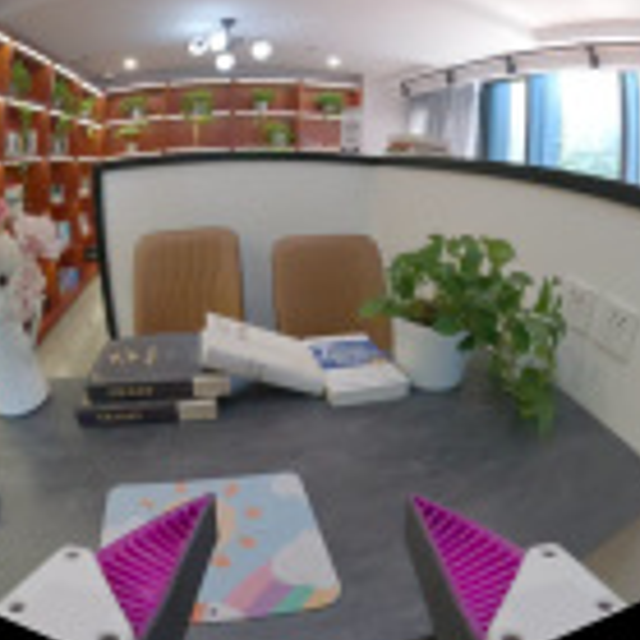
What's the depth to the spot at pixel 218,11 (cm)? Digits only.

213.7

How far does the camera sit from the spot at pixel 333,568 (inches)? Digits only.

14.5

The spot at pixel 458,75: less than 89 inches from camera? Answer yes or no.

No

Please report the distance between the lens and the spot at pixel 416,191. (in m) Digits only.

1.273

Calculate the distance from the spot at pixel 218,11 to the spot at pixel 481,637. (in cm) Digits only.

316.3

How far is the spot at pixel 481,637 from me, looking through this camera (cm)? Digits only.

6.2

